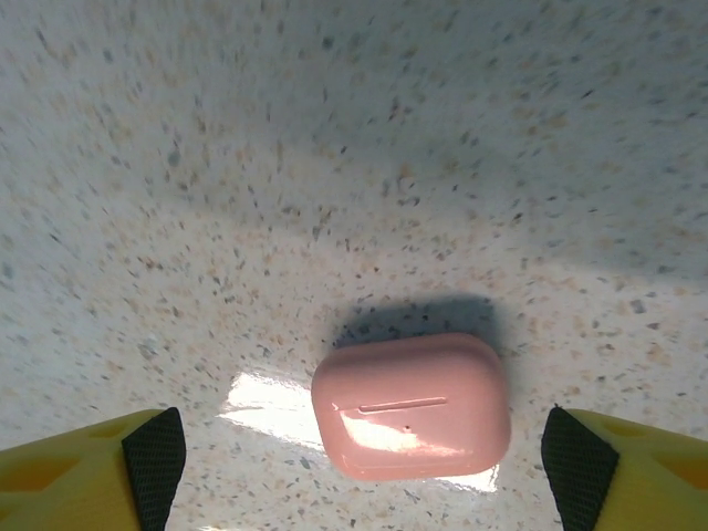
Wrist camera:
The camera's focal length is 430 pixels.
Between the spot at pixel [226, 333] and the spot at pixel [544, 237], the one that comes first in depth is the spot at pixel [544, 237].
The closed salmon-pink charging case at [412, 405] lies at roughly 126 millimeters from the camera.
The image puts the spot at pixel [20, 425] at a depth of 181 millimeters.
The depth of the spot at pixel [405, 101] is 129 millimeters.
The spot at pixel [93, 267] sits 159 millimeters from the camera.
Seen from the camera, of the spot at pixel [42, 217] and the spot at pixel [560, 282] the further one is the spot at pixel [42, 217].
